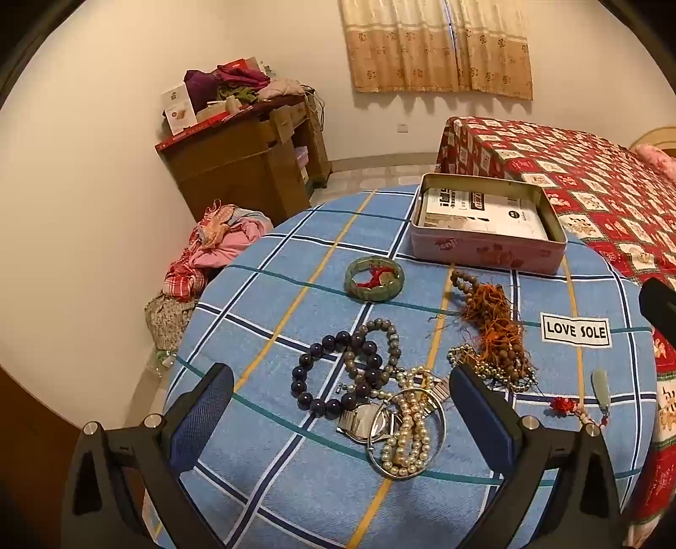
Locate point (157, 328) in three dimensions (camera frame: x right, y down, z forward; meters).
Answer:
(-0.800, 0.162, 0.923)

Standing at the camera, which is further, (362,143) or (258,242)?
(362,143)

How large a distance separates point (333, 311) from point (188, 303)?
995 mm

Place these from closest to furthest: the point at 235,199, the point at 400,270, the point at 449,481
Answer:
the point at 449,481
the point at 400,270
the point at 235,199

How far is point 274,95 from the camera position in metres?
1.125

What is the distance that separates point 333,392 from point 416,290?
140mm

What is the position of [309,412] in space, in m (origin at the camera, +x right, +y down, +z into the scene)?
(-0.027, 0.102, 0.201)

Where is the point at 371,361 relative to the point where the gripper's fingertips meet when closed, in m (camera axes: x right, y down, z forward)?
(0.026, 0.024, 0.082)

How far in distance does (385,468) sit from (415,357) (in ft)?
0.334

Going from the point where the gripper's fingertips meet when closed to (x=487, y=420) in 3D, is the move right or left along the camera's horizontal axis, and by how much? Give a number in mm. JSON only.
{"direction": "right", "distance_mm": 50}

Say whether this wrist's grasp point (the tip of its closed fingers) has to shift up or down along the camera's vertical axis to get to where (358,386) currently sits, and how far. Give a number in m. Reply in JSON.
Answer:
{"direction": "down", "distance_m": 0.041}

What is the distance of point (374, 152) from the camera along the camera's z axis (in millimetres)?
2023

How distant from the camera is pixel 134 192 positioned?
2.770ft

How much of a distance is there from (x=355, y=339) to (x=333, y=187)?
189.3cm

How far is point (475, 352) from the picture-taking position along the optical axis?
0.208 meters

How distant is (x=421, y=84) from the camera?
1.445 meters

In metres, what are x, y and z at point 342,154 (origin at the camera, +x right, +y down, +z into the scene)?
(0.015, -1.206, 2.070)

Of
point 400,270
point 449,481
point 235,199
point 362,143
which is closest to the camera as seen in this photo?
point 449,481

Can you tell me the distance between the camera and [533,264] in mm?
244

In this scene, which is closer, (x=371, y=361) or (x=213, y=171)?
(x=371, y=361)

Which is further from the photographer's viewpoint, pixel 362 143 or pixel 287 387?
pixel 362 143

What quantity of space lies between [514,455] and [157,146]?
1.514m

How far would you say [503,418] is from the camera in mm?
64

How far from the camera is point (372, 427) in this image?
0.576 feet

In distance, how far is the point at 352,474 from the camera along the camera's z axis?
6.12 inches

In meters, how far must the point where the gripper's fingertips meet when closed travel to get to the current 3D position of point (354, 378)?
0.098

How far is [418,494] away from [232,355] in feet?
0.716
